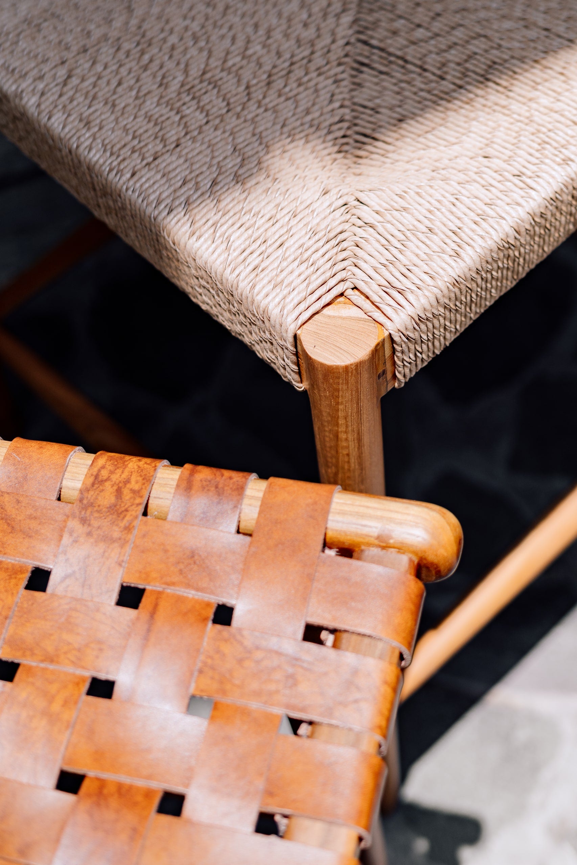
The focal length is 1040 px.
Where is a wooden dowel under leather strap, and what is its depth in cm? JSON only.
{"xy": [343, 523], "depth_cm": 58.4}
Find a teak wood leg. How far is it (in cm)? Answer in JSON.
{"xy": [347, 393], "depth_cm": 60.0}
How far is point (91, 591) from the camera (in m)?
0.59
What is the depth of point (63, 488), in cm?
62.3
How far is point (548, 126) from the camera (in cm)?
66.5
